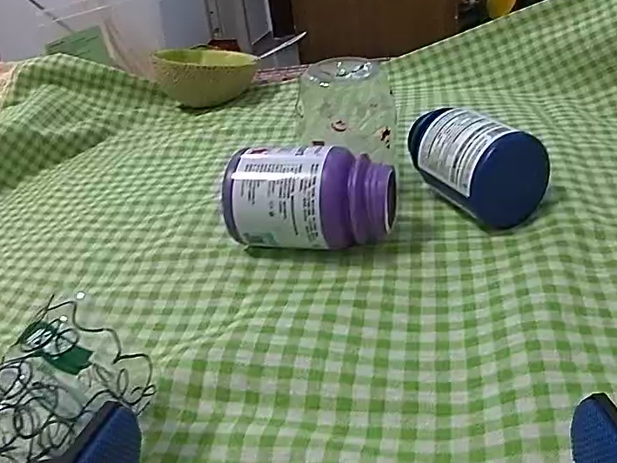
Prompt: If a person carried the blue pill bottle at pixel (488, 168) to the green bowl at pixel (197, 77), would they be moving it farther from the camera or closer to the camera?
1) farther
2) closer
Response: 1)

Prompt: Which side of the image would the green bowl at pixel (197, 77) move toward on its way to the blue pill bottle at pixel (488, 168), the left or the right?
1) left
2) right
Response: 2)

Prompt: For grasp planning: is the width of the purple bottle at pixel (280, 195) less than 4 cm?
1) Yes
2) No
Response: 2)

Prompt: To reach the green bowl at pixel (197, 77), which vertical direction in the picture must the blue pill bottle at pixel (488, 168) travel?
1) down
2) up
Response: 2)

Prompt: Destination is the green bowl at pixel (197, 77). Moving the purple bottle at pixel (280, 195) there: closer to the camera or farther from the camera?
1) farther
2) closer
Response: 1)

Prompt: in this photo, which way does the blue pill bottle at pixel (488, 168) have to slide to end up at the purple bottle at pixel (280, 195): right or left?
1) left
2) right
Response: 1)

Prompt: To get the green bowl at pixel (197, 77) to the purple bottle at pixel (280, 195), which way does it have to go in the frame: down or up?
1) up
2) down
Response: 2)

